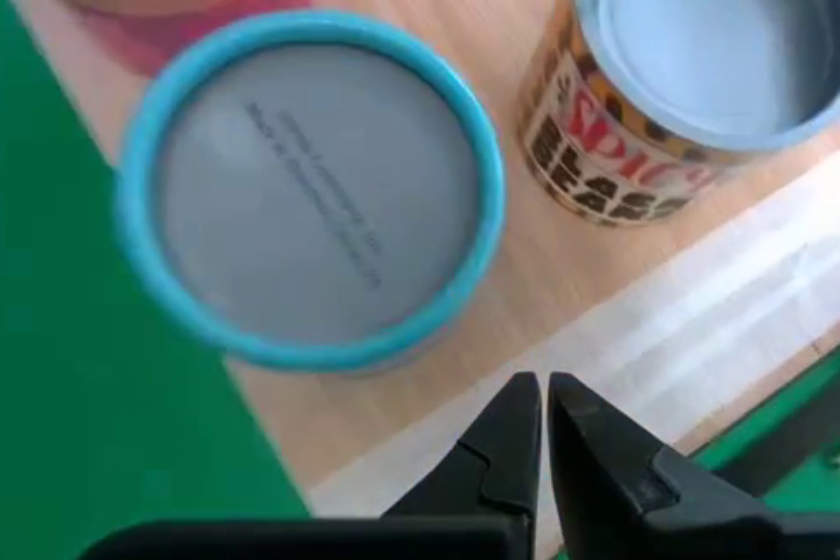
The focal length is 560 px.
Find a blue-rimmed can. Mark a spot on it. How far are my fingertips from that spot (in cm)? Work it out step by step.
Where the fingertips would meet: at (556, 404), depth: about 10.9 cm
Blue-rimmed can: at (315, 180), depth: about 10.1 cm
Ahead = object depth - fingertip depth = 10.1 - 10.9 = -0.8 cm
Right of the fingertips: about -4.4 cm
Down from the fingertips: about -4.2 cm
Straight-line distance = sqrt(ahead^2 + right^2 + down^2) = sqrt((-0.8)^2 + (-4.4)^2 + (-4.2)^2) = 6.1 cm
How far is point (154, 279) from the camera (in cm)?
9.3
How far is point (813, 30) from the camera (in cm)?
12.0
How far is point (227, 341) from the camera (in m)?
0.095
